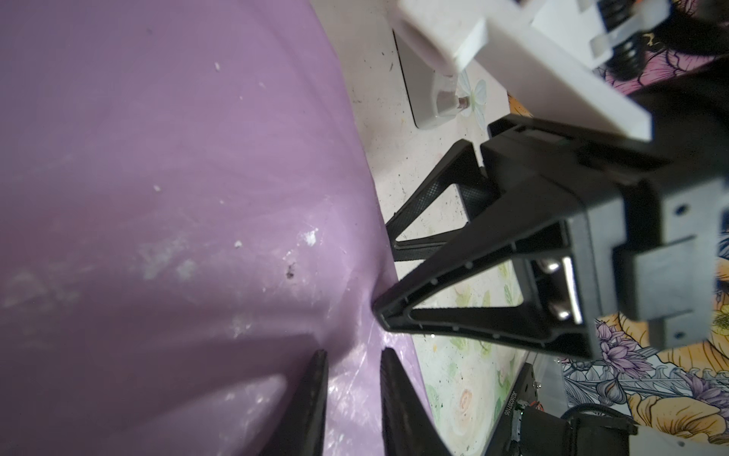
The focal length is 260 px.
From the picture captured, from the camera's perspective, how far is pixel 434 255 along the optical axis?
10.0 centimetres

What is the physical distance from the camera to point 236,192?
0.073 meters

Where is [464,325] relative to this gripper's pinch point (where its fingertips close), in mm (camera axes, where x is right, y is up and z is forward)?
(46, 10, 12)

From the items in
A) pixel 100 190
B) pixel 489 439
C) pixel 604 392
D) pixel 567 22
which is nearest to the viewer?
pixel 100 190

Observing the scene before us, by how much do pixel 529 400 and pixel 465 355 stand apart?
0.673 feet

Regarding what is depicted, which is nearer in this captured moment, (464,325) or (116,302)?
(116,302)

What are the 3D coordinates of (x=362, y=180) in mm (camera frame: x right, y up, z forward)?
(3, 16, 111)

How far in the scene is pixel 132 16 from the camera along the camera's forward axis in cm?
6.0

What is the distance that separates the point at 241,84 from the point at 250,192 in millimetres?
30

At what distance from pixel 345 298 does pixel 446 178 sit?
8.4 cm

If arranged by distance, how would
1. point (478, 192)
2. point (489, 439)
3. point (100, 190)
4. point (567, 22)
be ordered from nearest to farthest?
1. point (100, 190)
2. point (567, 22)
3. point (478, 192)
4. point (489, 439)

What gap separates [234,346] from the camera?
0.075 meters

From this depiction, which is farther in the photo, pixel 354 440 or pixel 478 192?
pixel 478 192

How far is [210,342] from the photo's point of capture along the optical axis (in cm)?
7.1

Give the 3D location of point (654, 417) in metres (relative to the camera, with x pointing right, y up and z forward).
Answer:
(0.615, -0.381, 0.528)

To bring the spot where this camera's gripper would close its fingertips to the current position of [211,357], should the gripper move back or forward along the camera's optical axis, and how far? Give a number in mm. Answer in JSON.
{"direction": "back", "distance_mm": 23}

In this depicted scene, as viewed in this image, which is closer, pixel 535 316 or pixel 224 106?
pixel 224 106

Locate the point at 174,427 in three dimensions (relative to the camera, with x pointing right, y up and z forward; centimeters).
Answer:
(-4.5, -4.9, 6.4)

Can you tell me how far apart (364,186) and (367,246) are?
0.024 meters

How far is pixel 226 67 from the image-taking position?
0.074 meters

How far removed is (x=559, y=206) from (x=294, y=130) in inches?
3.31

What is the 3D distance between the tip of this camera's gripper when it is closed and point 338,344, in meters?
0.010

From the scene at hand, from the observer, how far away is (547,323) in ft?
0.309

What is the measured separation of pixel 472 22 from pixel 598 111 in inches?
1.95

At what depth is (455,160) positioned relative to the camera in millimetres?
138

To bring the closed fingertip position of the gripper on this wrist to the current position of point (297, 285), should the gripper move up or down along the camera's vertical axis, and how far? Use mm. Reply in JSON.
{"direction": "up", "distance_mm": 29}

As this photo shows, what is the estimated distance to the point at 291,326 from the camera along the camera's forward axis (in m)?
0.088
